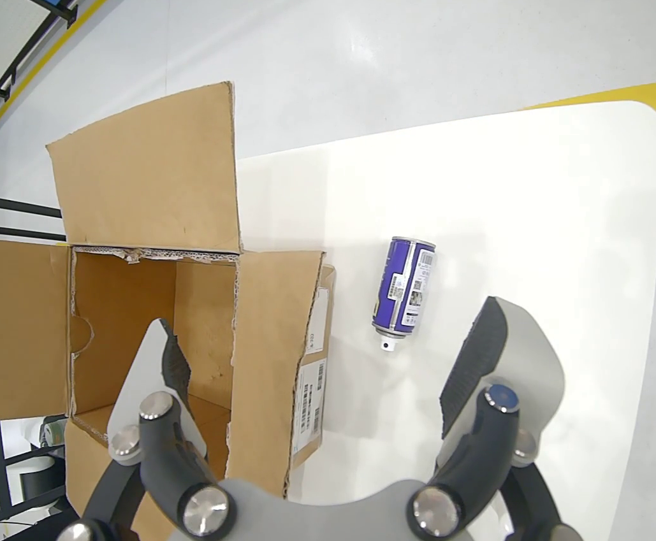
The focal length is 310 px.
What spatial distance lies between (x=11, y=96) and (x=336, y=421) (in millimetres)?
4013

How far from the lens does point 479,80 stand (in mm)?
874

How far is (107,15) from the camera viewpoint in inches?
76.68

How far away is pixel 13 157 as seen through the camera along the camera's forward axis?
2.485 metres

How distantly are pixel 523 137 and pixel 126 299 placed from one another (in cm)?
54.9

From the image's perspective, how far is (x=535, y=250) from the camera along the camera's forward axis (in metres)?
0.280

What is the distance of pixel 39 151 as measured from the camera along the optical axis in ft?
7.224

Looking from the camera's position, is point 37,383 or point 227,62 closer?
point 37,383

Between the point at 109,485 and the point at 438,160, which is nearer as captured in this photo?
the point at 109,485

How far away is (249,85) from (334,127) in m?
0.500

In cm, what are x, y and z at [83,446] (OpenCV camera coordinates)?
(-30.9, 22.2, 36.9)

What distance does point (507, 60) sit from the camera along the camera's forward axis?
84.2 cm

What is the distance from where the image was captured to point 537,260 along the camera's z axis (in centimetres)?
27.9

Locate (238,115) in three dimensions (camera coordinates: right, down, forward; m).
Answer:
(-0.386, -0.652, 1.328)

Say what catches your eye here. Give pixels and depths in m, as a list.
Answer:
- purple spray can [405, 296]: 0.295 m

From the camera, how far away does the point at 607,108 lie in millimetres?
257

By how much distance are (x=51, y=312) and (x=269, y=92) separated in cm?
116.9

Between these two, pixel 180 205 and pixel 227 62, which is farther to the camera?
pixel 227 62
